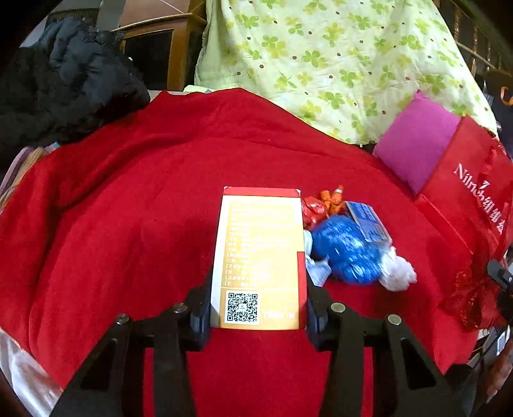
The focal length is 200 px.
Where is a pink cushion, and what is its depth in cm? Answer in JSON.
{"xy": [412, 147], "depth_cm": 47.6}
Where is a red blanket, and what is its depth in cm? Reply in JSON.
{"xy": [107, 229], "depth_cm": 21.6}
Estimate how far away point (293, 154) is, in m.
0.460
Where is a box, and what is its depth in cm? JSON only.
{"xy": [259, 278], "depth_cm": 9.0}
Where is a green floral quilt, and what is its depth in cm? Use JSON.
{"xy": [344, 65], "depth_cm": 66.1}
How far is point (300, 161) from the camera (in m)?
0.439
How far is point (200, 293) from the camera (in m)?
0.086
